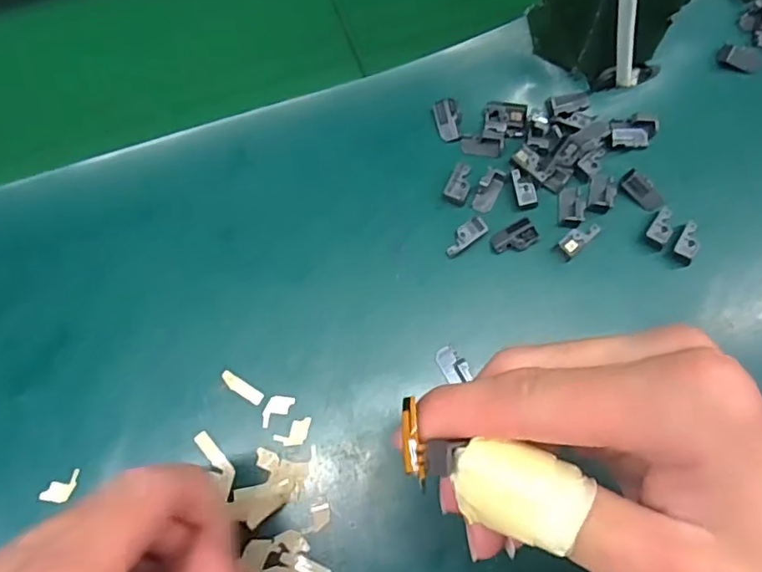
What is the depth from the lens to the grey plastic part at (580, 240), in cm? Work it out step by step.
Opposite edges: (562, 255), (597, 224)
Actual size parallel to the image plane: about 2.3 cm
Apparent size = sqrt((597 - 562)^2 + (255 - 224)^2) = 47 px
Focal length: about 570 px
Depth = focal length * actual size / apparent size = 570 * 2.3 / 47 = 27.9 cm
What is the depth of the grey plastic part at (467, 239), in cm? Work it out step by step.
Opposite edges: (446, 253), (485, 222)
Actual size parallel to the image plane: about 2.5 cm
Apparent size = sqrt((485 - 446)^2 + (253 - 222)^2) = 50 px
Depth = focal length * actual size / apparent size = 570 * 2.5 / 50 = 28.5 cm
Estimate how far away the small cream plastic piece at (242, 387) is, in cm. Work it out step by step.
Opposite edges: (221, 374), (261, 401)
Actual size parallel to the image plane: about 2.2 cm
Apparent size = sqrt((261 - 221)^2 + (401 - 374)^2) = 48 px
Depth = focal length * actual size / apparent size = 570 * 2.2 / 48 = 26.1 cm
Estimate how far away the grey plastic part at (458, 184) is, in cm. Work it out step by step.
Opposite edges: (468, 165), (451, 203)
Actual size parallel to the image plane: about 2.1 cm
Apparent size = sqrt((468 - 451)^2 + (203 - 165)^2) = 42 px
Depth = focal length * actual size / apparent size = 570 * 2.1 / 42 = 28.5 cm
